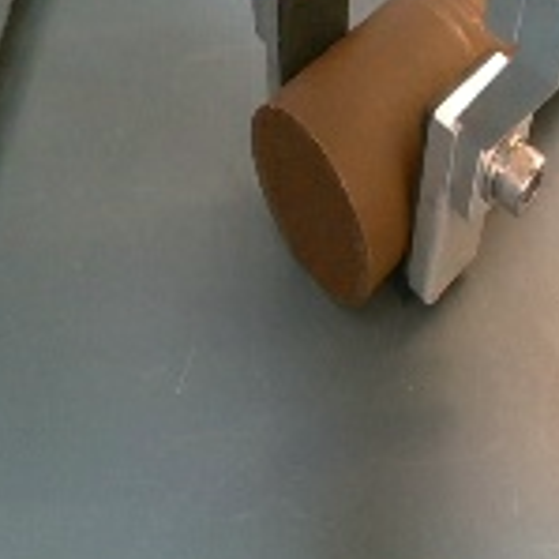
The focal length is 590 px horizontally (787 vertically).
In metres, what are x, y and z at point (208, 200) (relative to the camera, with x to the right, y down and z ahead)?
(-0.020, -0.017, 0.169)

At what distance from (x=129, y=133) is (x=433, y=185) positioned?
0.342 feet

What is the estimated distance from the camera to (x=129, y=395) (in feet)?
0.465

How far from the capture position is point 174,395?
140mm

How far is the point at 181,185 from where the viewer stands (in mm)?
173

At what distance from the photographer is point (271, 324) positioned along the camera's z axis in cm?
14.6

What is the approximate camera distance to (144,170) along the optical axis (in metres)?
0.178

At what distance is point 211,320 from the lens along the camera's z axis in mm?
149

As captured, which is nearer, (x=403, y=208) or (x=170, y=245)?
(x=403, y=208)

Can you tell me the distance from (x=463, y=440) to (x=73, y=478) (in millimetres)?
87

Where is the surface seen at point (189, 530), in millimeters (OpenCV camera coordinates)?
(-19, 40, 124)

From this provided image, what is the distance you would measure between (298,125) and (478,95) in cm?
3.9

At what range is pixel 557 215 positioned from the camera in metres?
0.150

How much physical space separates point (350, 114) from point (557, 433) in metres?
0.069

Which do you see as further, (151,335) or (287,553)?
(151,335)

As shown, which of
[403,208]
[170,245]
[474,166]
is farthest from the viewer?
[170,245]

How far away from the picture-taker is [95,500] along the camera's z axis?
0.130 metres

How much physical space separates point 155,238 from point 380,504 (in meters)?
0.083

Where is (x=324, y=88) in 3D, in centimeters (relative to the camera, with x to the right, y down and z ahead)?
(1.0, -3.2, 13.3)

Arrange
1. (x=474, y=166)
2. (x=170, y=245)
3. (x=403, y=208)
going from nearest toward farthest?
1. (x=474, y=166)
2. (x=403, y=208)
3. (x=170, y=245)

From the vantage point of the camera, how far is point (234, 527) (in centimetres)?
12.3

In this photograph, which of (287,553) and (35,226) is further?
(35,226)

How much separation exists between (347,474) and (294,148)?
0.056 metres
